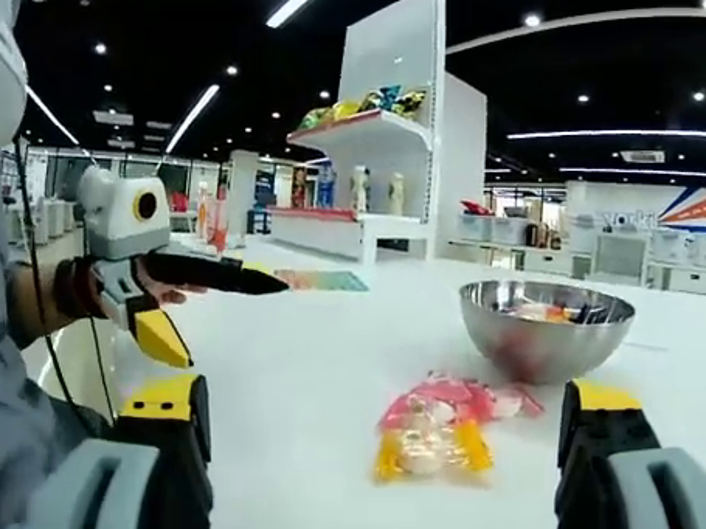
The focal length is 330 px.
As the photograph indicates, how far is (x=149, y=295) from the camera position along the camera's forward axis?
20.1cm

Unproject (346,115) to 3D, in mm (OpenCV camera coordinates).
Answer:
(-34, -629, 1288)

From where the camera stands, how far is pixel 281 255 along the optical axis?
116.0cm

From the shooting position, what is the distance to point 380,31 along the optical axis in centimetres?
143.3

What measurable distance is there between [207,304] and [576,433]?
54.2cm

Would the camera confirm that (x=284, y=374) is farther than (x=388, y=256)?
No

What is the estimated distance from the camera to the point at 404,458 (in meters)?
0.18

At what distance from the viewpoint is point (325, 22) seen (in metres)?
2.69

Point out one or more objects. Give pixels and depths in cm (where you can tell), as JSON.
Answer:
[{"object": "bowl", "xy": [548, 335], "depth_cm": 22.8}, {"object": "display shelf", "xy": [377, 141], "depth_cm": 132.1}, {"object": "sheet", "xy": [321, 280]}]

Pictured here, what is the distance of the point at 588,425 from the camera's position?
0.07m

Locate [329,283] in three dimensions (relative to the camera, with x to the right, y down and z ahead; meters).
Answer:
(-0.054, 0.043, 0.755)

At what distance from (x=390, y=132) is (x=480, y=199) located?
8.688 ft

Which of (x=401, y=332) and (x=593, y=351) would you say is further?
(x=401, y=332)

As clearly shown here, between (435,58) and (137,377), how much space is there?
4.845ft

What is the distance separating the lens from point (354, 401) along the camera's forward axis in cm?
27.9

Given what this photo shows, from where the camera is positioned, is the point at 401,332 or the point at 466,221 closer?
the point at 401,332

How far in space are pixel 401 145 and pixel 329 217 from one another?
0.45 metres

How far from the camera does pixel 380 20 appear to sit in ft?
4.69
